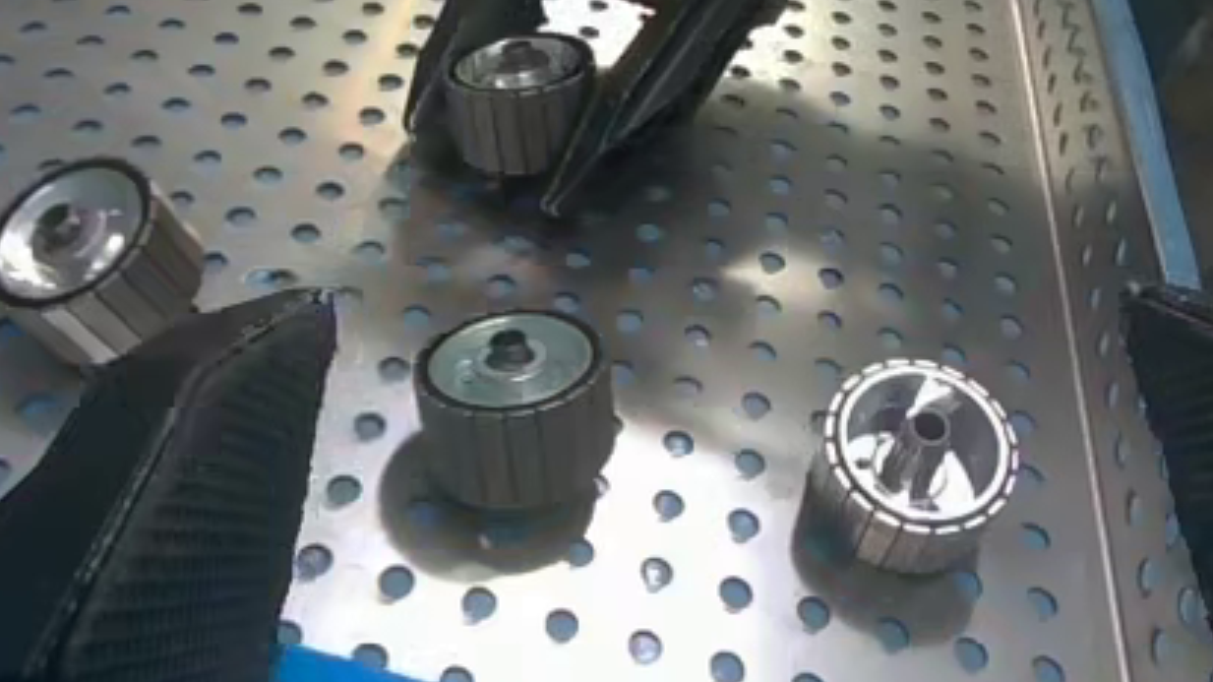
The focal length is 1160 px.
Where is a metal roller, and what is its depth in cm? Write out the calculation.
Pixel: (90, 255)
Opposite edges: (20, 321), (166, 201)
Apparent span = sqrt((166 - 20)**2 + (321 - 201)**2) = 189 px
True span ~ 3.3 cm
Distance = focal length * true span / apparent span = 1160 * 3.3 / 189 = 20.3 cm
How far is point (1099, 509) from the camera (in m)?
0.24
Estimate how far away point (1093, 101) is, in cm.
31.0
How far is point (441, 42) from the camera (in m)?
0.28
